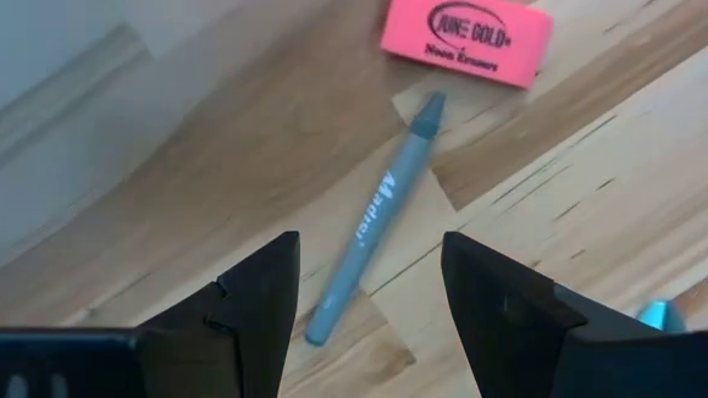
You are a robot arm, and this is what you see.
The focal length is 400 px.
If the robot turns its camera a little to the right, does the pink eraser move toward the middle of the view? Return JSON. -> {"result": "yes"}
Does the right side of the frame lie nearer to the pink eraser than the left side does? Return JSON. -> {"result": "yes"}
